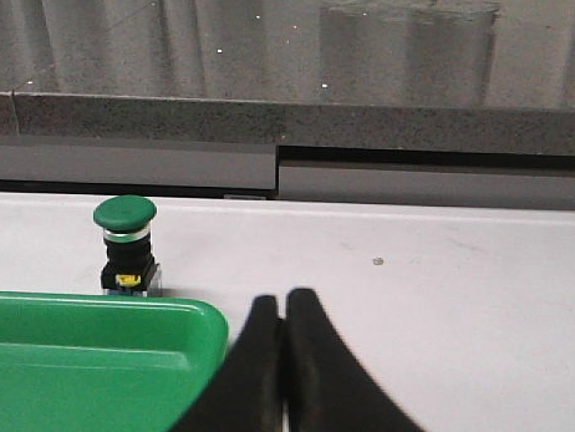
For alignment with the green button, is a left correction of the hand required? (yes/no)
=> yes
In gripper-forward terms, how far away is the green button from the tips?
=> The green button: 0.249 metres.
